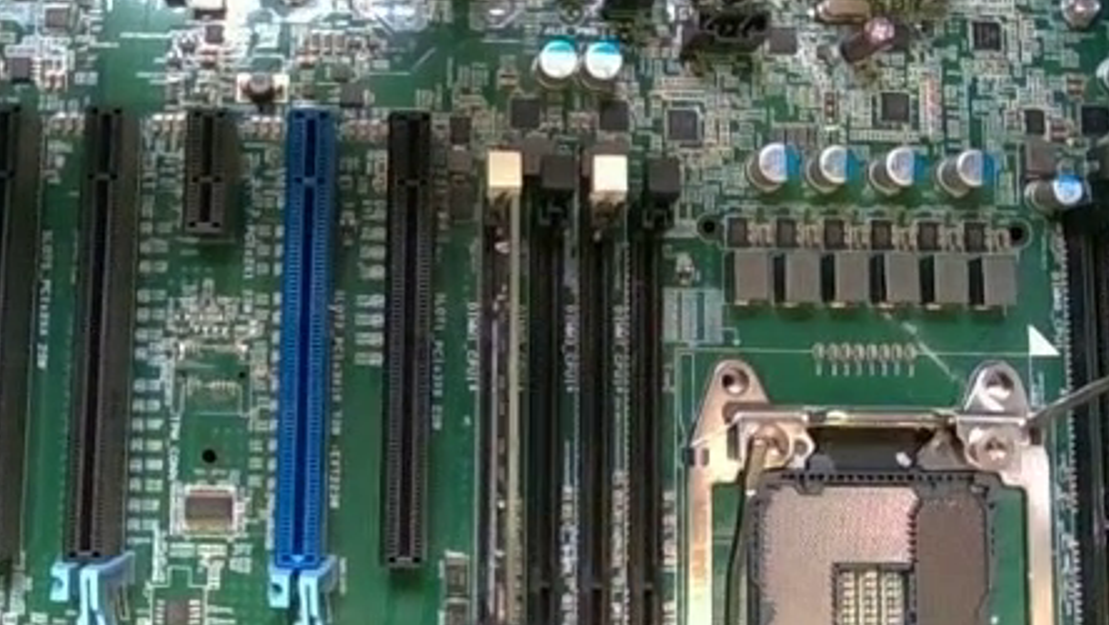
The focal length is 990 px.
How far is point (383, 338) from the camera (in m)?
0.201
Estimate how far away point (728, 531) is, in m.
0.200
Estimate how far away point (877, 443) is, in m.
0.203
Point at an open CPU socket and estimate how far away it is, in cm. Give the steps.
Pixel: (870, 588)
Opposite edges: (688, 596), (1055, 596)
Size in pixels = 1055 - 688 = 367 px
True size ≈ 7.7 cm
Distance = focal length * true size / size in pixels = 990 * 7.7 / 367 = 20.8 cm
